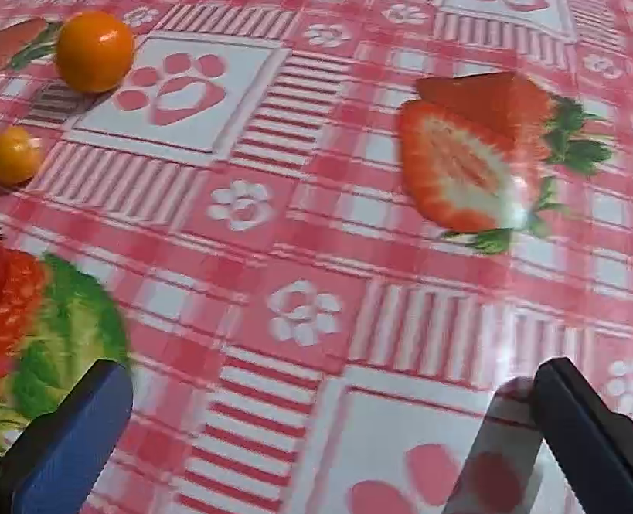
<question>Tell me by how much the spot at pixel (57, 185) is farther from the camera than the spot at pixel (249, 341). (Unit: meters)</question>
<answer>About 0.029 metres</answer>
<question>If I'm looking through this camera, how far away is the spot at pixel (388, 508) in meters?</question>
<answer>About 0.099 metres</answer>
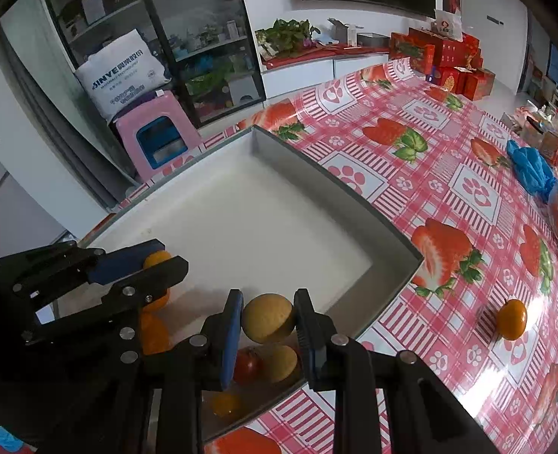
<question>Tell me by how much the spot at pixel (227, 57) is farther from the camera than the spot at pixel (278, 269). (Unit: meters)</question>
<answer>About 0.876 metres</answer>
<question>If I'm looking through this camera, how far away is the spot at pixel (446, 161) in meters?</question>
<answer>About 0.232 metres</answer>
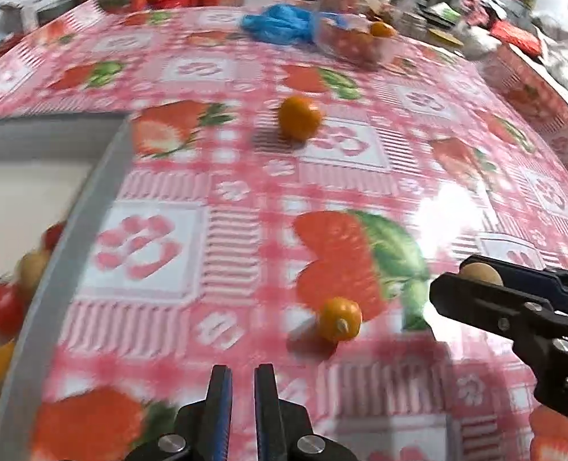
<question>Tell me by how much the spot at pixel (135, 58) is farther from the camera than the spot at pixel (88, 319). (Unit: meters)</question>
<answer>About 0.215 metres</answer>
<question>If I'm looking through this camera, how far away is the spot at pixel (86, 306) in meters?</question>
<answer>About 0.148 metres</answer>
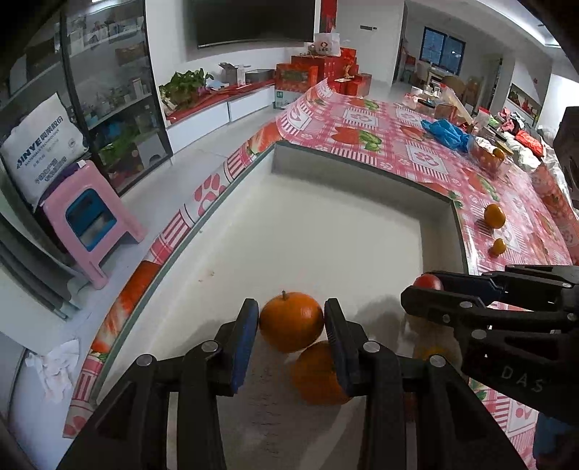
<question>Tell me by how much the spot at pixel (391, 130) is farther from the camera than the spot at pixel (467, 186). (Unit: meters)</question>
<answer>About 0.097 metres</answer>
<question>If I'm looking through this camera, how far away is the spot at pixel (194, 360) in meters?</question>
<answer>About 0.068 metres</answer>
